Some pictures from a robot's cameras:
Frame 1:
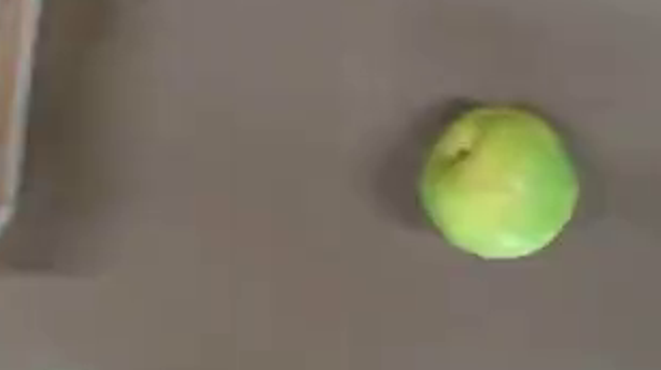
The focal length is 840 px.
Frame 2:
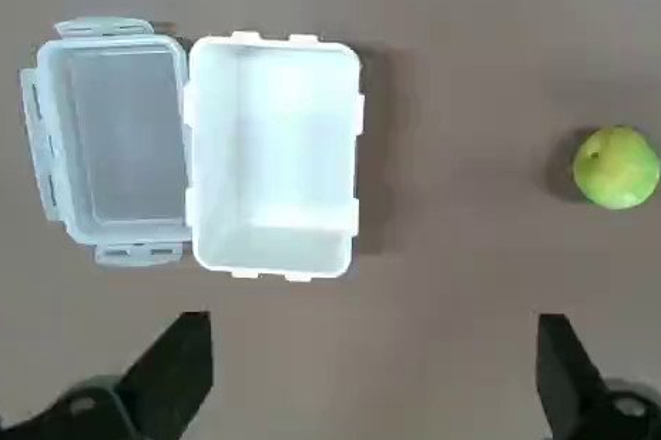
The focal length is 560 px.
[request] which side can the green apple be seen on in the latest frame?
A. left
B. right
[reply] B. right
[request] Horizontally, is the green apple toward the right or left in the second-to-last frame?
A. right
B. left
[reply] A. right
